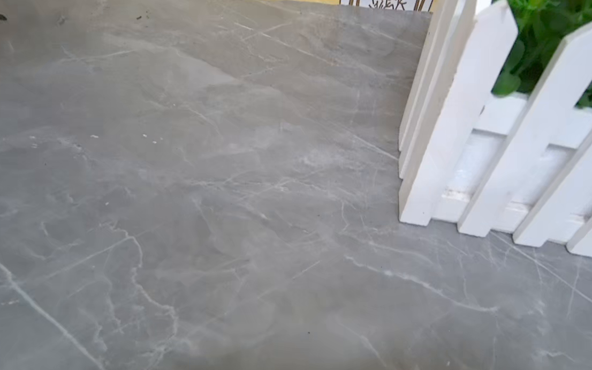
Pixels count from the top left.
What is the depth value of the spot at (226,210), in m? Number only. 0.22
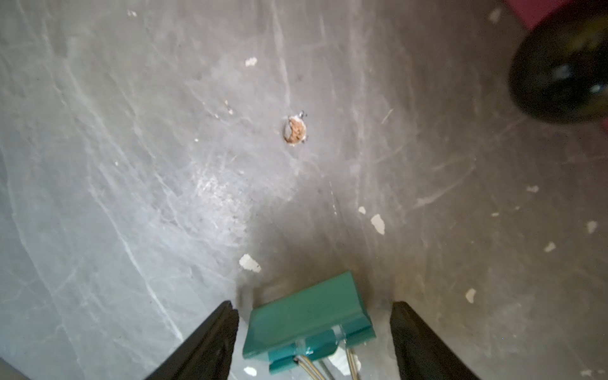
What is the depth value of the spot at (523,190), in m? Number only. 0.09
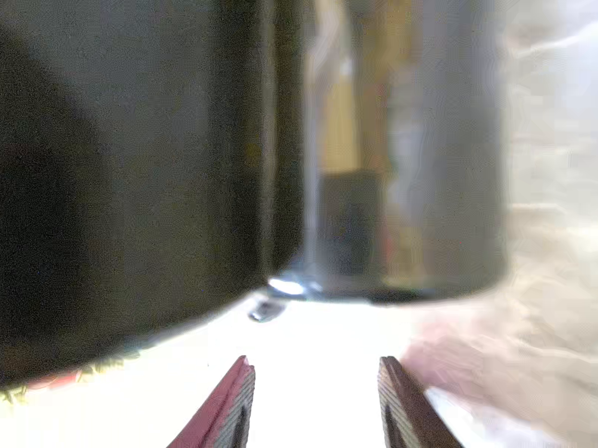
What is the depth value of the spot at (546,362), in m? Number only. 0.05
